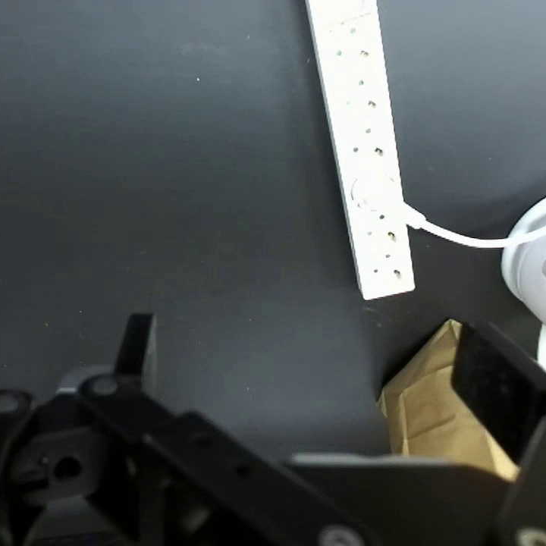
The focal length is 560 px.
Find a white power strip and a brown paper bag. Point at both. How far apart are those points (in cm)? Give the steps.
White power strip: pixel (350, 118), depth ≈ 48.7 cm
Brown paper bag: pixel (438, 431), depth ≈ 49.4 cm
Difference in the image plane ≈ 28.7 cm
Depth difference = 49.4 − 48.7 = 0.7 cm
Distance = √(difference in the image plane² + depth difference²) = √(28.7² + 0.7²) = 28.7 cm
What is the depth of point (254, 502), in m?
0.077
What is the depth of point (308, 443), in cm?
69.8
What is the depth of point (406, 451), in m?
0.507
